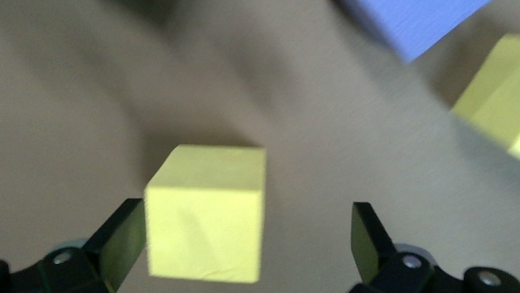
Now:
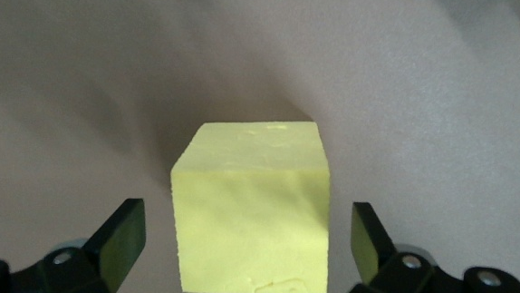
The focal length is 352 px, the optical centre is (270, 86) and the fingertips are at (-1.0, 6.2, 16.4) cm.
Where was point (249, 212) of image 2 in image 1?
[202, 218]
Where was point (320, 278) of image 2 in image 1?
[253, 269]
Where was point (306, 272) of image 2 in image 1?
[243, 264]
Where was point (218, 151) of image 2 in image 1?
[184, 170]
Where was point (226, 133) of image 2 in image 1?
[192, 155]
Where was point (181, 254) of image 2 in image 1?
[151, 247]
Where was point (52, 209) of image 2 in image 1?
[53, 208]
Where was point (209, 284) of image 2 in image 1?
[170, 270]
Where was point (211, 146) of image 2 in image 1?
[179, 166]
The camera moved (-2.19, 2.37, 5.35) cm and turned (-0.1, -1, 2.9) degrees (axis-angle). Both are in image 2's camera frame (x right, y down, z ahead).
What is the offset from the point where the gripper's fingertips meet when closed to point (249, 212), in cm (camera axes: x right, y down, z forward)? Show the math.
Same point in image 1: (202, 218)
Lens distortion: small
Corrected for the turn = (202, 218) rotated by (0.1, 1, -2.9) degrees = (215, 220)
Parallax in x = 215 - 249 = -34 px
Pixels from centre = 215 - 270 = -55 px
Depth = (focal length * move right - pixels from centre * move ahead) / parallax = (352 * (-2.19) - (-55) * 5.35) / (-34) = (-770.88 - (-294.25)) / (-34) = -476.63 / (-34) = 14.0 cm
Right of the camera = (x - centre x) * depth / focal length = (249 - 270) * 14.0 / 352 = -0.8 cm
Down from the camera = (y - centre y) * depth / focal length = (212 - 86) * 14.0 / 352 = 5.0 cm
From the fingertips = (right, down, depth) - fingertips = (-0.8, 5.0, 14.0) - (-1.0, 6.2, 16.4) = (0.2, -1.2, -2.4) cm
Between the fingers? maybe
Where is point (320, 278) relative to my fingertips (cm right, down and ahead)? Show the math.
Same point in image 1: (253, 269)
Lens distortion: small
Corrected for the turn = (253, 269) rotated by (0.1, 1, -2.9) degrees = (268, 269)
Parallax in x = 268 - 320 = -52 px
Pixels from centre = 268 - 270 = -2 px
Depth = (focal length * move right - pixels from centre * move ahead) / parallax = (352 * (-2.19) - (-2) * 5.35) / (-52) = (-770.88 - (-10.7)) / (-52) = -760.18 / (-52) = 14.6 cm
Right of the camera = (x - centre x) * depth / focal length = (320 - 270) * 14.6 / 352 = 2.1 cm
Down from the camera = (y - centre y) * depth / focal length = (278 - 86) * 14.6 / 352 = 8.0 cm
From the fingertips = (right, down, depth) - fingertips = (2.1, 8.0, 14.6) - (-1.0, 6.2, 16.4) = (3.1, 1.8, -1.8) cm
Between the fingers? maybe
